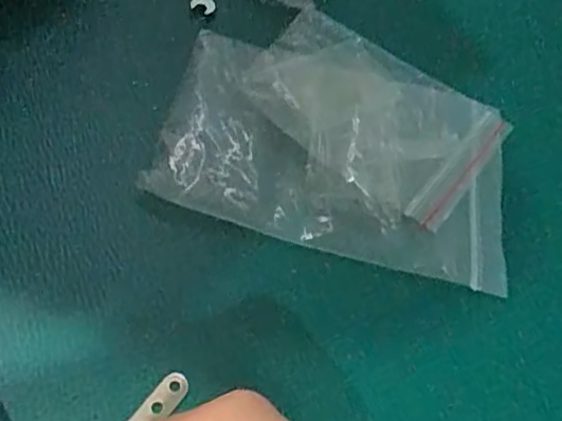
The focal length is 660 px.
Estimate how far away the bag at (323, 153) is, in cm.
31.9
